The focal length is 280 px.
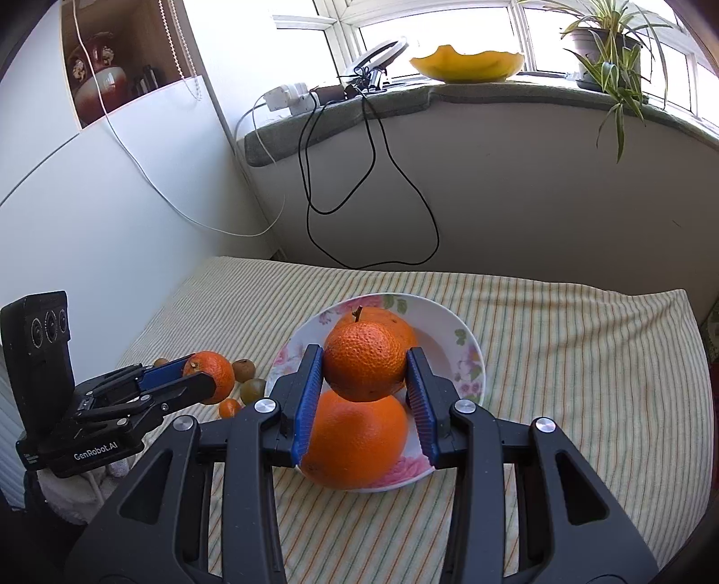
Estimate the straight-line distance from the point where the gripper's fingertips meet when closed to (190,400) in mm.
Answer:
113

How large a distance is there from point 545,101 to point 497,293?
282mm

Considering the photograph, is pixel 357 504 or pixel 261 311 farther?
pixel 261 311

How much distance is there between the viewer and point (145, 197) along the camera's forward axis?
0.388 metres

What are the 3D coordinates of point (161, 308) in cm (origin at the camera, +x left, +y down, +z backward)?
(39.7, 4.9, -44.3)

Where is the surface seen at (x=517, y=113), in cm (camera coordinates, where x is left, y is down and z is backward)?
(-21.7, -23.7, -28.7)

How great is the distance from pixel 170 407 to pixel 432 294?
0.854 feet

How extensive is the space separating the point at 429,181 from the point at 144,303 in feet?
1.876

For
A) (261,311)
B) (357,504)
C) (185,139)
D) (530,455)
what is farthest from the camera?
(185,139)

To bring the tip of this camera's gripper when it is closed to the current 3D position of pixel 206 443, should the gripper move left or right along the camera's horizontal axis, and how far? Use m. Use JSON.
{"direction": "left", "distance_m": 0.046}

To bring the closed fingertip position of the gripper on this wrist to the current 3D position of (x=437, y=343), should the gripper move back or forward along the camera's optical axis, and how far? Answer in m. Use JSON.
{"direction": "forward", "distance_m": 0.093}

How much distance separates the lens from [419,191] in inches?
17.61

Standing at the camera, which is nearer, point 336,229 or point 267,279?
point 267,279

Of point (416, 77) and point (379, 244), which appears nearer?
point (379, 244)

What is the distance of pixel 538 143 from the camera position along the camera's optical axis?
0.300 m

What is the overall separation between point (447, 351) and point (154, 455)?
0.680ft

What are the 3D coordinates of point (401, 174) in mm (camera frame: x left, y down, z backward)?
(-67, -184, -438)

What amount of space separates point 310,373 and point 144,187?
532 millimetres

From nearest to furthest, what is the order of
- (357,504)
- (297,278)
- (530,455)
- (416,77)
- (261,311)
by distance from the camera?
(530,455) < (357,504) < (261,311) < (297,278) < (416,77)

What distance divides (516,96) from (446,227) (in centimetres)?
26.3

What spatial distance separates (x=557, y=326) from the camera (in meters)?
0.208

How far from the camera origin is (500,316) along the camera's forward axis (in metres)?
0.242

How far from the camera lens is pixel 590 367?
0.168m

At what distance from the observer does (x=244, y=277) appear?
1.391 ft

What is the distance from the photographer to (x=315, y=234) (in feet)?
2.044

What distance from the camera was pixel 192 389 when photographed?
0.140 m

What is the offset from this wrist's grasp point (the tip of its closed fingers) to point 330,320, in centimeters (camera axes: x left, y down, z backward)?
(3.1, -0.1, -13.5)
